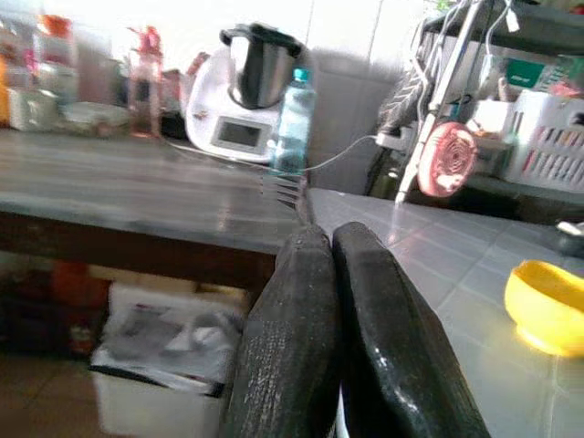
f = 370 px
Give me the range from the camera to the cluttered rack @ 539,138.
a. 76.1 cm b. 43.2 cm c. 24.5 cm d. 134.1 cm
a.
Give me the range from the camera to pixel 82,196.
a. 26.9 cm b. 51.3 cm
b.
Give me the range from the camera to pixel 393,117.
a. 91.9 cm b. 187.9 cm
a.
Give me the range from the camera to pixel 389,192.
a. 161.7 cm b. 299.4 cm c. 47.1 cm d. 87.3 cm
d.
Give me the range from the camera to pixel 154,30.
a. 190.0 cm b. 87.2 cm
b.
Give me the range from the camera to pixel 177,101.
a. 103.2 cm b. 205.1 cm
a.
